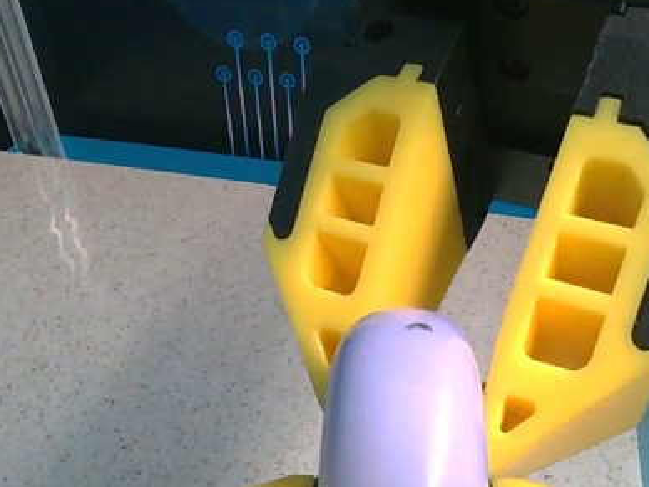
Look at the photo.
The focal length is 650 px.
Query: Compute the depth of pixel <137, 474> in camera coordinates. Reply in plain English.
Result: 41.1 cm or so.
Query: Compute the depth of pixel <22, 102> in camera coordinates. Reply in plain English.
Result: 80.5 cm or so.
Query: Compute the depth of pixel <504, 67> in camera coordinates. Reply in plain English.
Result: 13.2 cm or so.
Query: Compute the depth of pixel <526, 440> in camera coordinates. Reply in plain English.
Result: 9.6 cm or so.
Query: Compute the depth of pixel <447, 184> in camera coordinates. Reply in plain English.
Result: 13.2 cm or so.
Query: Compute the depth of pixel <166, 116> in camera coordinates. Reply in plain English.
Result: 78.6 cm or so.
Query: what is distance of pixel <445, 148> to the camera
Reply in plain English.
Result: Looks like 12.7 cm.
